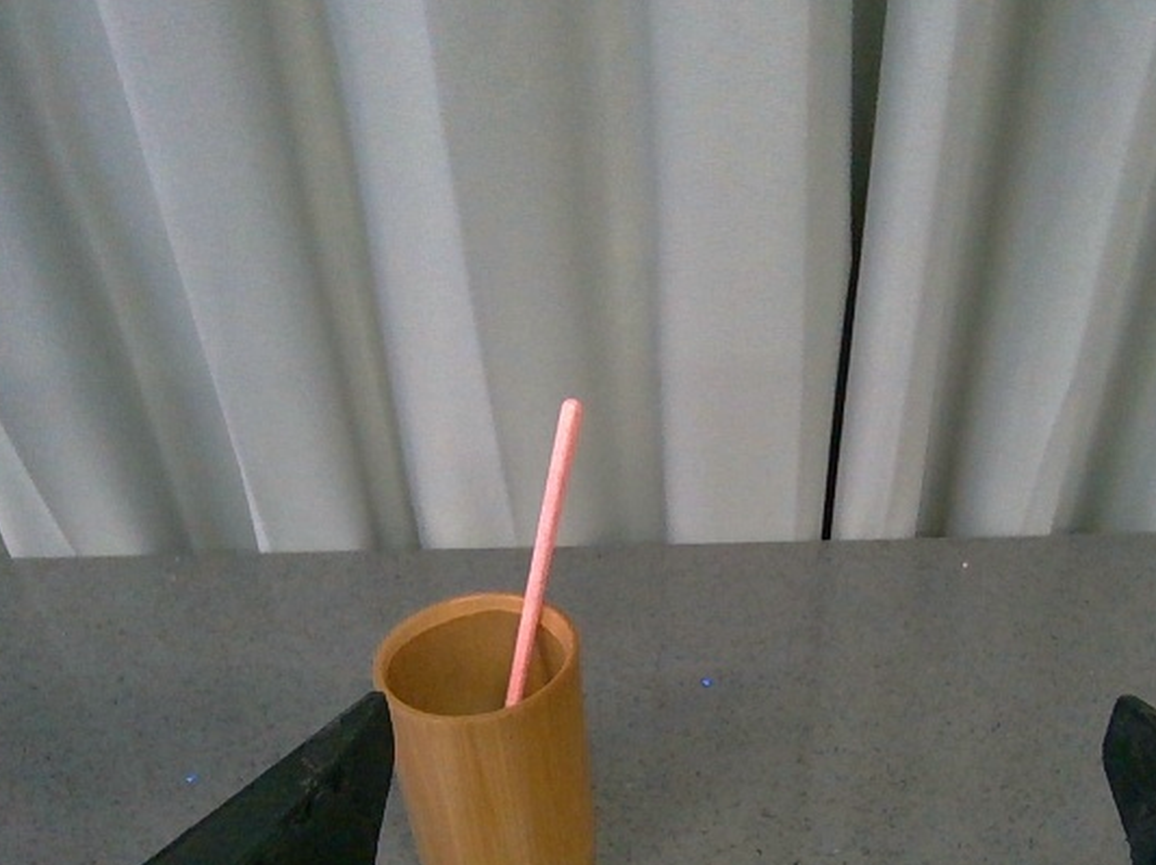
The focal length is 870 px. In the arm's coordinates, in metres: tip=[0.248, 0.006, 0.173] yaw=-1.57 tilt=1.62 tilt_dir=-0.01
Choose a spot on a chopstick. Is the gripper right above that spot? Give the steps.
Chopstick: at (541, 545)
Where the gripper would land: below the picture
Gap right in the picture ≈ -0.061 m
Gap up in the picture ≈ 0.237 m
Picture right, in the arm's axes = (cos(yaw), sin(yaw)) = (cos(-1.57), sin(-1.57)) = (0.001, -1.000)
Picture up, in the arm's axes = (-sin(yaw), cos(yaw)) = (1.000, 0.001)
Move = gap right × picture right + gap up × picture up = -0.061 × (0.001, -1.000) + 0.237 × (1.000, 0.001) = (0.237, 0.061) m
Goal = tip + move = (0.248, 0.006) + (0.237, 0.061) = (0.485, 0.067) m
Distance to move = √(0.237² + 0.061²) = 0.245 m
Lined up (within 0.02 m)? 0.245 ≥ 0.02, so no
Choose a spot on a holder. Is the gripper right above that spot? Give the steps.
Holder: at (489, 775)
Where the gripper would land: below the picture
Gap right in the picture ≈ -0.077 m
Gap up in the picture ≈ 0.165 m
Picture right, in the arm's axes = (cos(yaw), sin(yaw)) = (cos(-1.57), sin(-1.57)) = (0.001, -1.000)
Picture up, in the arm's axes = (-sin(yaw), cos(yaw)) = (1.000, 0.001)
Move = gap right × picture right + gap up × picture up = -0.077 × (0.001, -1.000) + 0.165 × (1.000, 0.001) = (0.165, 0.077) m
Goal = tip + move = (0.248, 0.006) + (0.165, 0.077) = (0.413, 0.083) m
Distance to move = √(0.165² + 0.077²) = 0.182 m
Lined up (within 0.02 m)? 0.182 ≥ 0.02, so no
